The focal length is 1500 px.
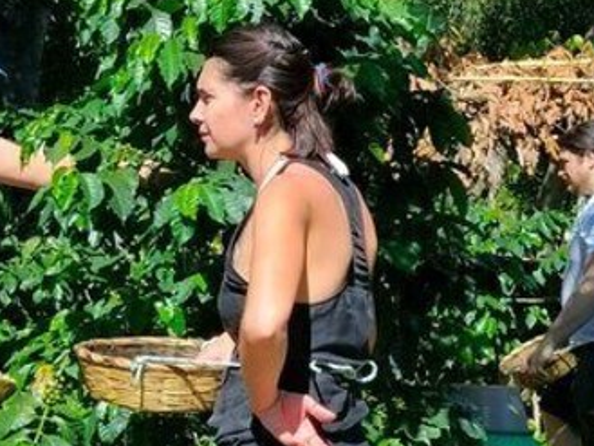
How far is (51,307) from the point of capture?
14.5 ft

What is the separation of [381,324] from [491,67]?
25.7 ft

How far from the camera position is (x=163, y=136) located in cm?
397

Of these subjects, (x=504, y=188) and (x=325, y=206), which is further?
(x=504, y=188)

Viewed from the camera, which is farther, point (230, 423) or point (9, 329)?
point (9, 329)

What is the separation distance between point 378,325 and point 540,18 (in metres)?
25.5

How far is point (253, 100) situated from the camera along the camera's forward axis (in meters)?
3.13

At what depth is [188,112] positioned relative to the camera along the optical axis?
12.8ft

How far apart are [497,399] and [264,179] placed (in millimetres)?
2299

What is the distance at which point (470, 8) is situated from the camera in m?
29.6

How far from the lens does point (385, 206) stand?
13.3 feet

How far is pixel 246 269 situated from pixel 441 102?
1.19 m

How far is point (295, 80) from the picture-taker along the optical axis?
124 inches

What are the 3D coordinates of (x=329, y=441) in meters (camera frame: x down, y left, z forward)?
(0.45, -0.07, 3.13)

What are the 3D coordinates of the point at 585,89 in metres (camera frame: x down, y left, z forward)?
(-0.95, -2.04, 11.13)

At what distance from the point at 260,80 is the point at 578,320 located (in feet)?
8.92

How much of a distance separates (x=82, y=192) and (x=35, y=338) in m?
0.54

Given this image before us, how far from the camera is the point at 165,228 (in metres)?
3.94

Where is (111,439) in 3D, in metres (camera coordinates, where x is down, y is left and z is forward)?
(0.56, 0.48, 3.84)

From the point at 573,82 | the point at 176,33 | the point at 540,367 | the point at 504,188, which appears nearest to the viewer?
the point at 176,33

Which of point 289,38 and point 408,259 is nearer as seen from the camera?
point 289,38

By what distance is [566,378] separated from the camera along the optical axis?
6.00m

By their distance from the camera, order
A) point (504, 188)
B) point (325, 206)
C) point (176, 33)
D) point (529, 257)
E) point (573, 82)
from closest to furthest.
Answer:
point (325, 206) → point (176, 33) → point (529, 257) → point (573, 82) → point (504, 188)
